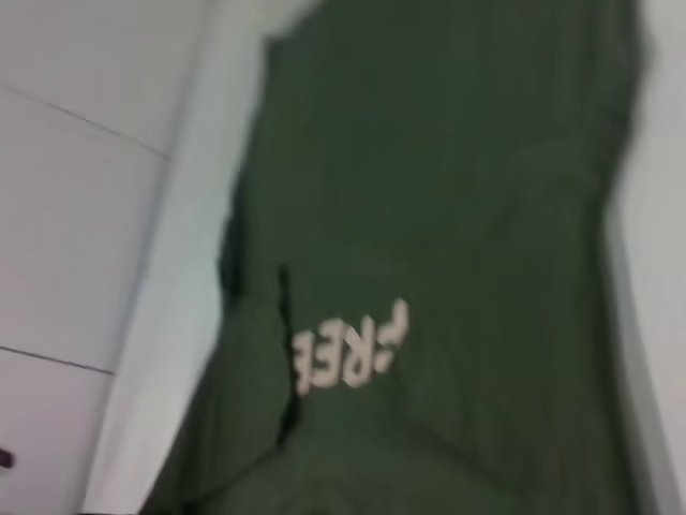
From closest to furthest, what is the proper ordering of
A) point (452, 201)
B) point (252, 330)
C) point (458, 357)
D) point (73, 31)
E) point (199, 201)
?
point (458, 357)
point (452, 201)
point (252, 330)
point (199, 201)
point (73, 31)

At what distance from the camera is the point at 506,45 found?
1.538 feet

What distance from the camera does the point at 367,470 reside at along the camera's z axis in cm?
42.7

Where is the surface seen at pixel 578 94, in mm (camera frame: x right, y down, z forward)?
(133, -96, 380)

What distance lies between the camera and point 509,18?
479mm

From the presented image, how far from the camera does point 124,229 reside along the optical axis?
1.102 meters

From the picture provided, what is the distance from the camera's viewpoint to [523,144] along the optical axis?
0.411m

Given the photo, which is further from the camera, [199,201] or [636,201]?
[199,201]

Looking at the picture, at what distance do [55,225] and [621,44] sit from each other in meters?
0.908

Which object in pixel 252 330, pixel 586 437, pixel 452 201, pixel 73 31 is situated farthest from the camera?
pixel 73 31

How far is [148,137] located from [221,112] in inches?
8.74

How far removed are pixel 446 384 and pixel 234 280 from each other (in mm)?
369

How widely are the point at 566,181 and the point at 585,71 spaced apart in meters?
0.072

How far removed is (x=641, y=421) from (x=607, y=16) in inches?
9.44

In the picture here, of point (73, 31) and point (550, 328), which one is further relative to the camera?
point (73, 31)

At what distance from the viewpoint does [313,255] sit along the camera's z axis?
1.943ft

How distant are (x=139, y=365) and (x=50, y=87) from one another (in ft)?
1.657

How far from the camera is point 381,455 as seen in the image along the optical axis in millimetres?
420

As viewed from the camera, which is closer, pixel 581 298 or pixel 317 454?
pixel 581 298

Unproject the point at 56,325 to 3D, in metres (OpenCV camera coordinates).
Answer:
(-0.444, 0.099, 0.996)

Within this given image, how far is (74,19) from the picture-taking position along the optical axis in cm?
113.6

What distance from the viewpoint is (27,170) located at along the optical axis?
102.7 centimetres

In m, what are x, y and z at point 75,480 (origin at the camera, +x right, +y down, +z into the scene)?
(-0.398, 0.320, 0.955)
